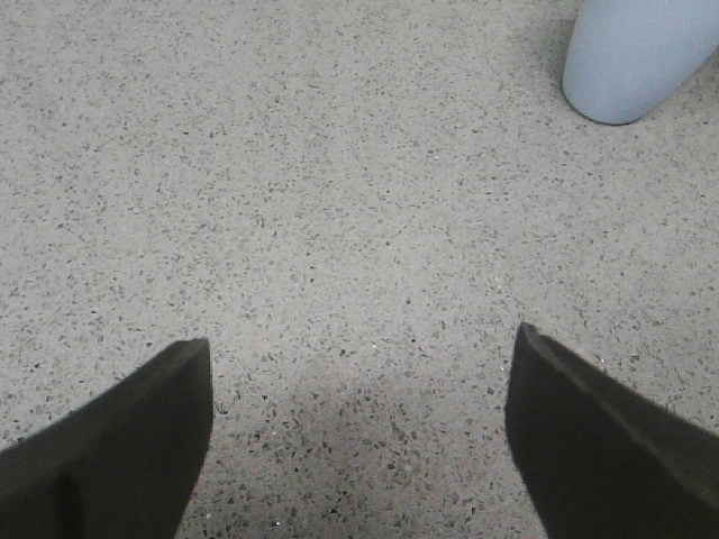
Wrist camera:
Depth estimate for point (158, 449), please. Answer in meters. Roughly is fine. 0.09 m.
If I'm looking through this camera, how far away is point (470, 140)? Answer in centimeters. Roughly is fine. 32 cm.
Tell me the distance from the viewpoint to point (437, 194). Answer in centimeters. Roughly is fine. 30 cm.
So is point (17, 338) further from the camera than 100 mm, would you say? Yes.
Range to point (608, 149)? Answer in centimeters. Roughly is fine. 32 cm.
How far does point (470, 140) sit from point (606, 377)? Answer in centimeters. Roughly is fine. 24 cm.
